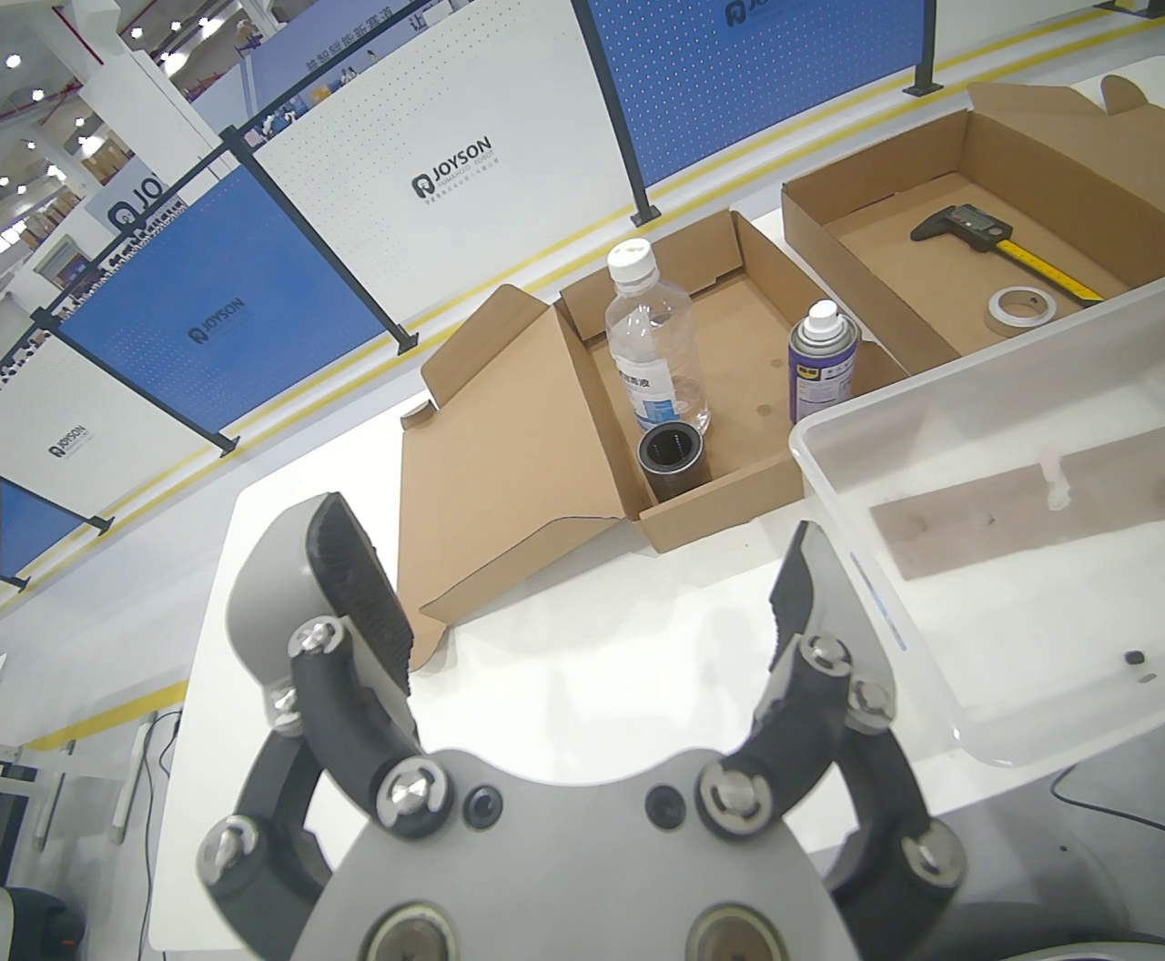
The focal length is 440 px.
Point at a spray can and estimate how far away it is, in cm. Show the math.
Location: (823, 345)
Edges: (789, 360), (855, 363)
Size in the image = √((855 − 789)² + (363 − 360)²) = 66 px
Actual size ≈ 4.4 cm
Depth = focal length × actual size ÷ size in the image = 440 × 4.4 ÷ 66 = 29.3 cm
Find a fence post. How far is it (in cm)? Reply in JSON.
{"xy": [232, 138], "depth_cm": 168.1}
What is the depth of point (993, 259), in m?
0.376
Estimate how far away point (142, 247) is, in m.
1.903
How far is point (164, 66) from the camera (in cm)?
169.9
